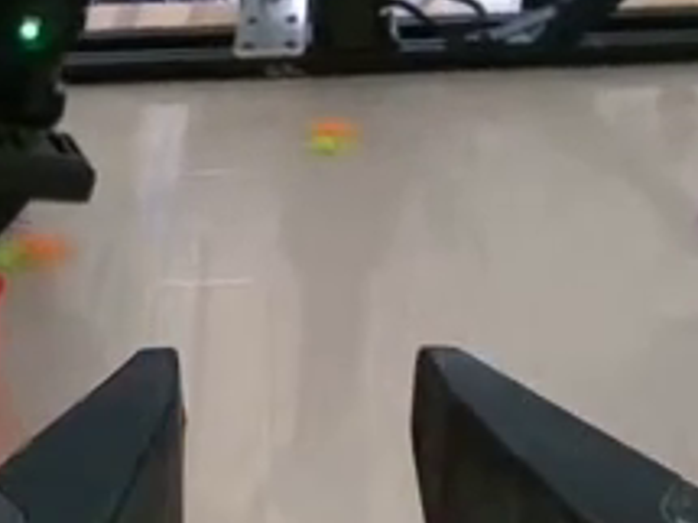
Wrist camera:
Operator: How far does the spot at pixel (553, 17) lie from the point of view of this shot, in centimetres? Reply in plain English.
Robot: From where the picture was taken, the spot at pixel (553, 17) is about 74.0 centimetres away.
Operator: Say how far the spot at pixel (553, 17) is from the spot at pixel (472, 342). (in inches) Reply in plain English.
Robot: Taking depth into account, the spot at pixel (553, 17) and the spot at pixel (472, 342) are 13.4 inches apart.
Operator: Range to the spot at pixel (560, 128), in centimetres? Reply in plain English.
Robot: Measured from the camera, the spot at pixel (560, 128) is 66.7 centimetres away.
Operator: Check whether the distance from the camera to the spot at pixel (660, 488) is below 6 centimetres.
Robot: No
